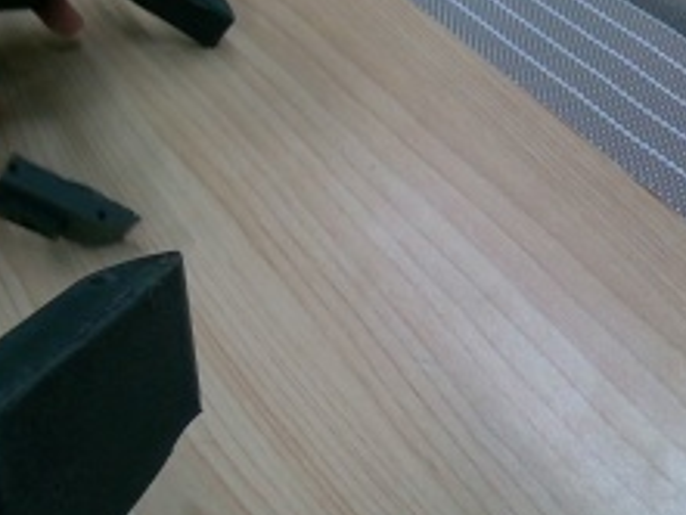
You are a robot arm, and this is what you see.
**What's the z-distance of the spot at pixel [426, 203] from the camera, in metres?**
0.227

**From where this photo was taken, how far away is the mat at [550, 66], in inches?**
9.6

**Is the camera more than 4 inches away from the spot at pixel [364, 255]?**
yes

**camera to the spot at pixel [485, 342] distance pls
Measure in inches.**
7.8

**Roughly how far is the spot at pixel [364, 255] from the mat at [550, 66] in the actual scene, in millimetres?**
104

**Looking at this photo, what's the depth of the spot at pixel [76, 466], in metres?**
0.068

